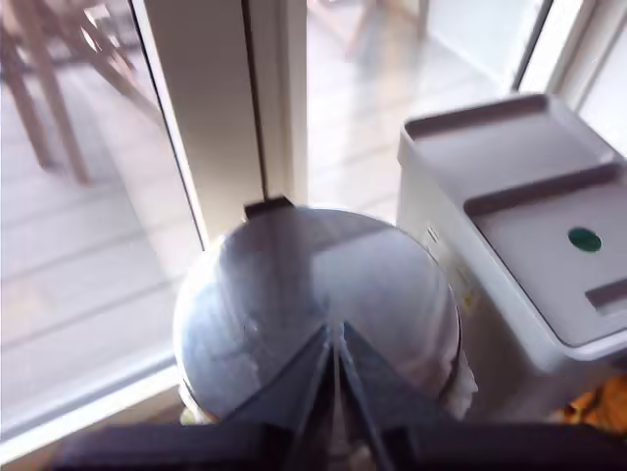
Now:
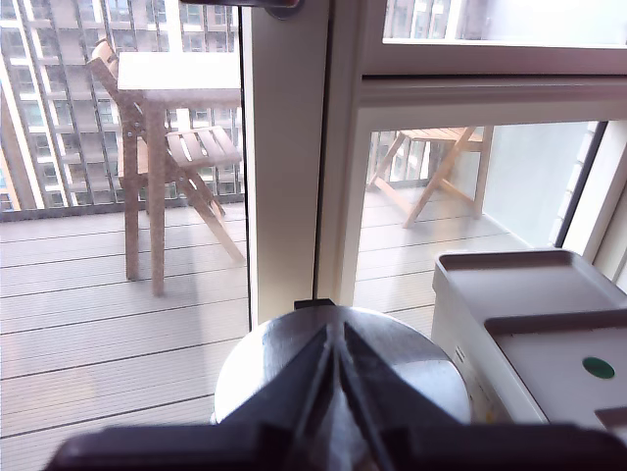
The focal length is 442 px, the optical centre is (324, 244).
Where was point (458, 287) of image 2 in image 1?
[428, 161]
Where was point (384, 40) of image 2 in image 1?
out of view
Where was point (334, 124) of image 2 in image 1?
out of view
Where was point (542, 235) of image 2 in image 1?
[503, 64]
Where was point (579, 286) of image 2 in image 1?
[558, 138]
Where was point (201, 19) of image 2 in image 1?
out of view
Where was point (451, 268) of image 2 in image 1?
[417, 135]
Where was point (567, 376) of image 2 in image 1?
[553, 255]
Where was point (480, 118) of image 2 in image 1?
out of view
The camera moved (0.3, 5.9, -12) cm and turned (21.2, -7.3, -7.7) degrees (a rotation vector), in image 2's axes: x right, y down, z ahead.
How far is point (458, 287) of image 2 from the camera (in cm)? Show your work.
Match in image 1: (428, 161)
Lens distortion: small
Corrected for the turn = (428, 161) rotated by (-21.2, 7.3, 7.7) degrees = (490, 346)
Shift in y = 346 - 287 = 59 px
Pixels from centre = 346 - 244 = 102 px
Depth = (focal length * move down - pixels from centre * move ahead) / shift = (442 * 5.9 - 102 * (-12)) / 59 = (2607.8 - (-1224)) / 59 = 3831.8 / 59 = 64.9 cm
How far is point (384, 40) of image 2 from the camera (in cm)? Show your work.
Match in image 1: out of view, so can't triangulate
Depth by eye: about 62.7 cm
